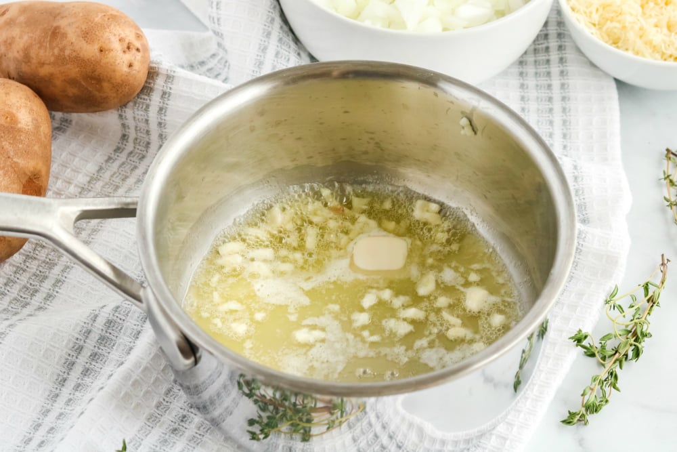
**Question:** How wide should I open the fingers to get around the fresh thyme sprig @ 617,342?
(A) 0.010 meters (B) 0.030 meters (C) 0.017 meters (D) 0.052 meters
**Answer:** B

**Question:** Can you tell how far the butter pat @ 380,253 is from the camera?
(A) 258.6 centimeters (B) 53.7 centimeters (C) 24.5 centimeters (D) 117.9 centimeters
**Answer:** B

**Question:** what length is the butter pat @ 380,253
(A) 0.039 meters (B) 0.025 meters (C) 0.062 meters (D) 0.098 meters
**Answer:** B

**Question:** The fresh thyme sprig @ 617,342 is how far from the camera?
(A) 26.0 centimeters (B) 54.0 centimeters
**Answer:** B

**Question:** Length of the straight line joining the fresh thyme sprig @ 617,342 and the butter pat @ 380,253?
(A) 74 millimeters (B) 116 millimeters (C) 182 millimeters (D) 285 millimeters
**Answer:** B

